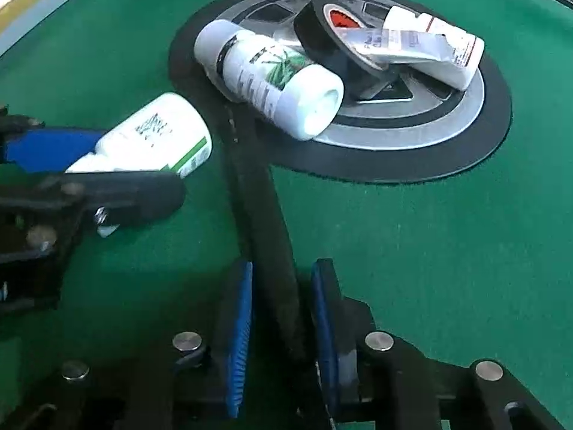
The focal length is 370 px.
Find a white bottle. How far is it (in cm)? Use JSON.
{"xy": [298, 96], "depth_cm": 15.8}
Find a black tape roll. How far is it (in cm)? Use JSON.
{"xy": [365, 77], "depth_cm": 17.7}
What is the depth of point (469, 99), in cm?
21.1
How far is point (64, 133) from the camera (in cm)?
13.7
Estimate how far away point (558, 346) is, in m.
0.115
